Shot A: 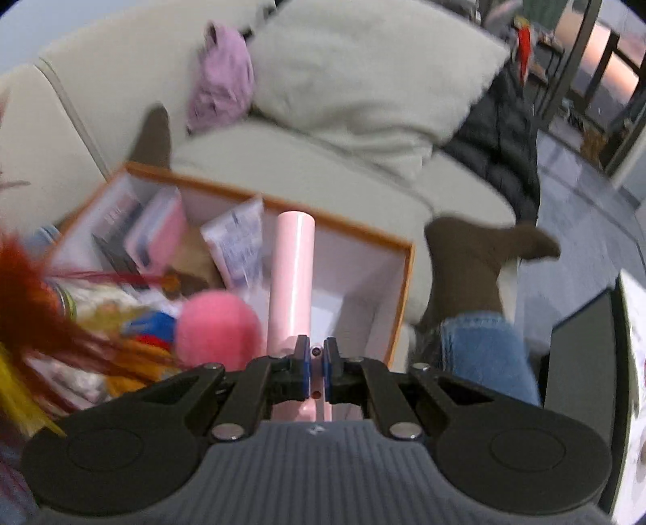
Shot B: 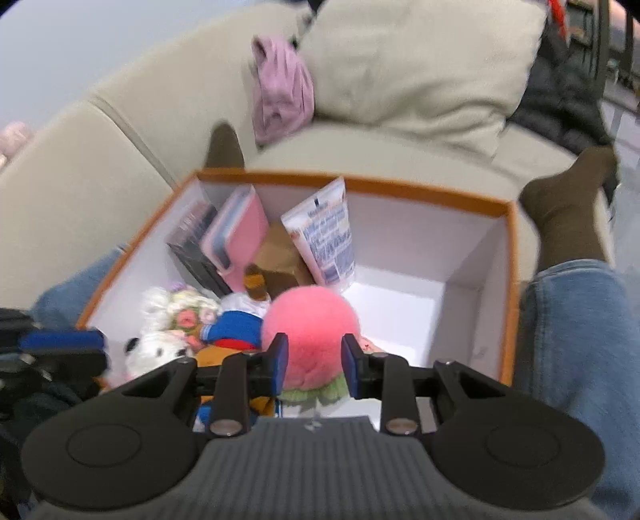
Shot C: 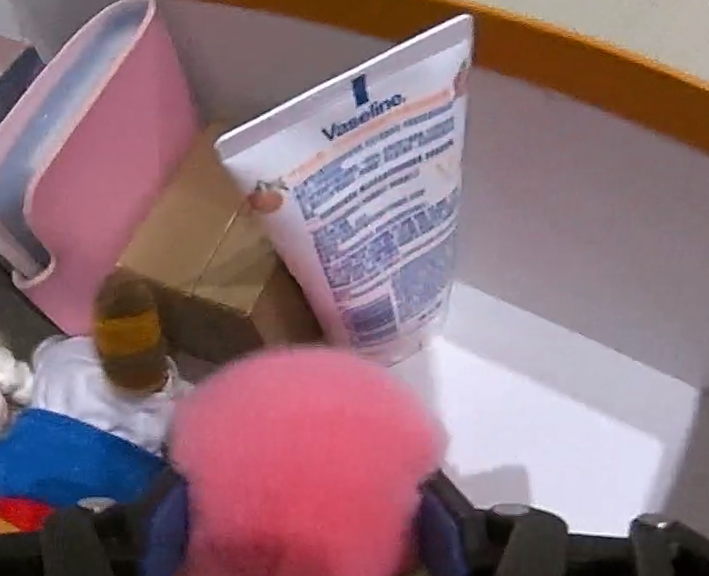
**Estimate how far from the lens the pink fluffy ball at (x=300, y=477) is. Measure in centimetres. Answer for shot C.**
10.5

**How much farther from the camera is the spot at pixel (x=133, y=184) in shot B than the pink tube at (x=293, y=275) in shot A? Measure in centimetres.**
25.0

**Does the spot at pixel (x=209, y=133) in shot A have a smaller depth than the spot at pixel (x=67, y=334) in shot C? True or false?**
False.

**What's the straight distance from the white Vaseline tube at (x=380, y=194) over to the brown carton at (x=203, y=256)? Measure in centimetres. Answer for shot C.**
5.1

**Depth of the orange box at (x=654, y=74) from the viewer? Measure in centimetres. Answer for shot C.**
11.6

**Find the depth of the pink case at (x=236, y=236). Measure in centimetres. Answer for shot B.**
24.7

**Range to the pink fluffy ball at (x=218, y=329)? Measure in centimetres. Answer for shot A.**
23.1

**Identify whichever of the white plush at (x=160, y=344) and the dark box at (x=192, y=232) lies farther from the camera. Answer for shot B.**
dark box

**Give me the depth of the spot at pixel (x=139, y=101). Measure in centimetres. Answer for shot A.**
39.4

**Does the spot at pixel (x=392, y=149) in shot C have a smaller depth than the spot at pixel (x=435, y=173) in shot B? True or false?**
True.

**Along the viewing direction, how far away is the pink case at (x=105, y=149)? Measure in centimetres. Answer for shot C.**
15.9

